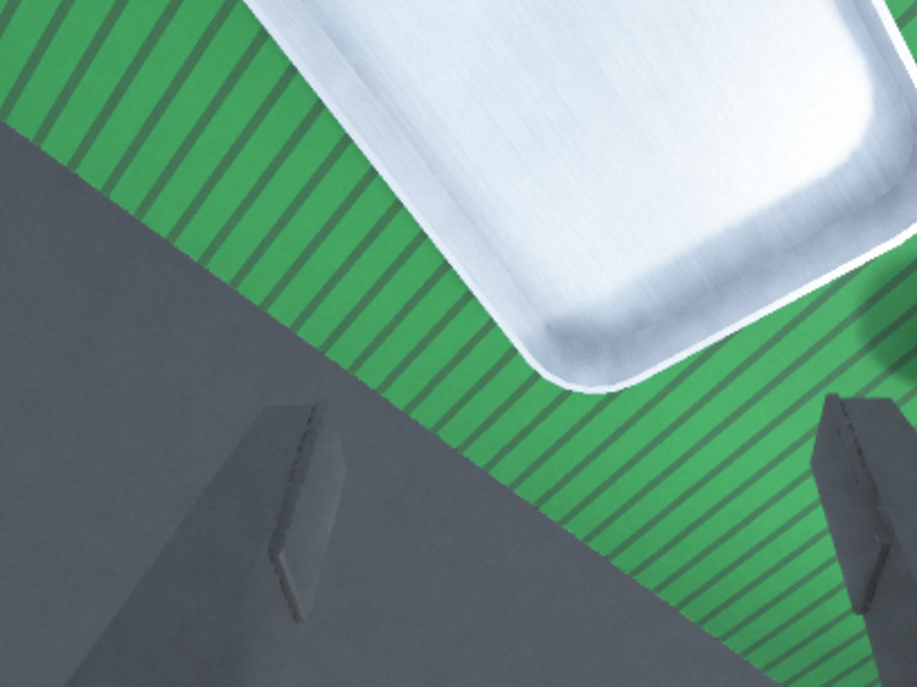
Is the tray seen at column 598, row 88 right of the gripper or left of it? From what I can see, right.
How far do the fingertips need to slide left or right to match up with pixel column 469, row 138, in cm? 4.3 centimeters left, more or less.
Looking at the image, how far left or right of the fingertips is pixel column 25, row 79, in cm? About 23.2 centimeters left, I think.
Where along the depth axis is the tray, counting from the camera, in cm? Roughly 34.7 centimeters.
